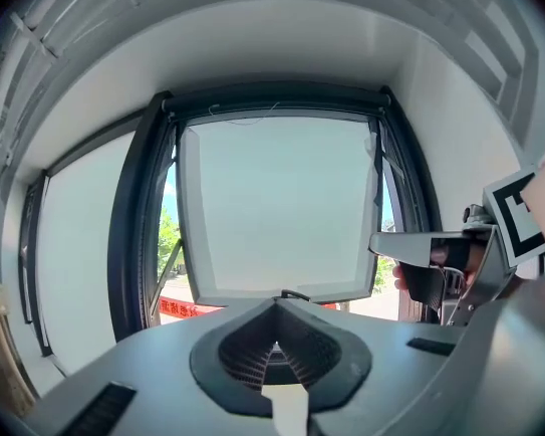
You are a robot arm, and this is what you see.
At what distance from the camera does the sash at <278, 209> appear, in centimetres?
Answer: In camera coordinates, the sash at <278, 209> has a depth of 56.6 cm.
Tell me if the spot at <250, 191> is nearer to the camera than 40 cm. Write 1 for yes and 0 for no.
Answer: 0
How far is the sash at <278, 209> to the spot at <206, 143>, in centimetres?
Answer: distance from the sash at <278, 209> to the spot at <206, 143> is roughly 39.1 cm
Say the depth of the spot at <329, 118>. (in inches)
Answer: The camera is separated from the spot at <329, 118> by 20.3 in.
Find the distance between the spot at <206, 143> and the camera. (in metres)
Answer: In this image, the depth of the spot at <206, 143> is roughly 0.541 m.
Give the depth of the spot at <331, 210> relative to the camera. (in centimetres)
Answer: The spot at <331, 210> is at a depth of 56.0 cm.
